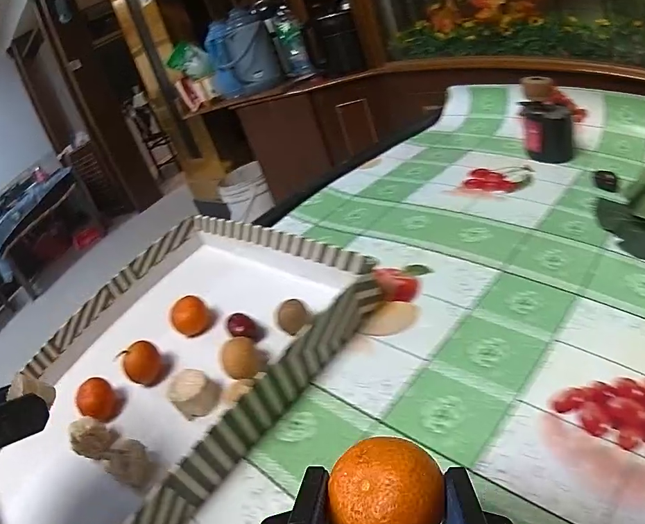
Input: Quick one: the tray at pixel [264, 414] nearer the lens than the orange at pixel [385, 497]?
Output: Nope.
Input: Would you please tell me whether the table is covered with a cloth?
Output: Yes, it is.
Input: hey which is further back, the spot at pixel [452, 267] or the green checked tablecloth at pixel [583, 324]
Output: Out of the spot at pixel [452, 267] and the green checked tablecloth at pixel [583, 324], the one further from the camera is the spot at pixel [452, 267].
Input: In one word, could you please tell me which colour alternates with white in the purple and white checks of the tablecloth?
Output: Green
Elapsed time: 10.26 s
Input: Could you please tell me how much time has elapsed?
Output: 10.26 s
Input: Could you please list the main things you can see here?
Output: Oranges, other small fruits, striped box, tablecloth, dark jar, buckets
